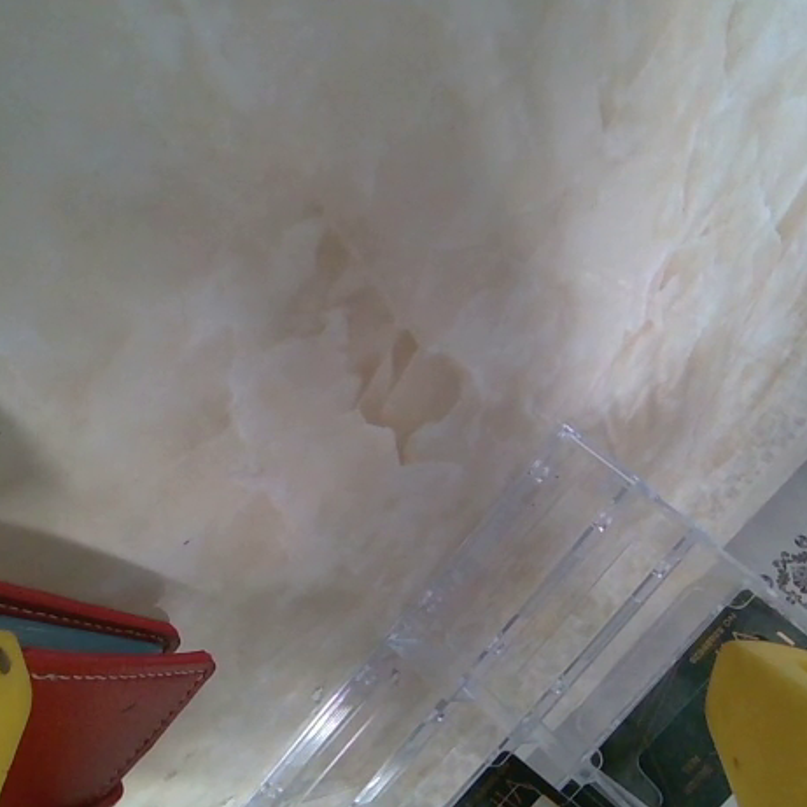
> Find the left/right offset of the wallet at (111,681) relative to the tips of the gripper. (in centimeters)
4.6 cm to the left
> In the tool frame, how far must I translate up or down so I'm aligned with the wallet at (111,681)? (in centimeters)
2.6 cm down
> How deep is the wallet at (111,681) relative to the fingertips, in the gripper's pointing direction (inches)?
~0.8 in
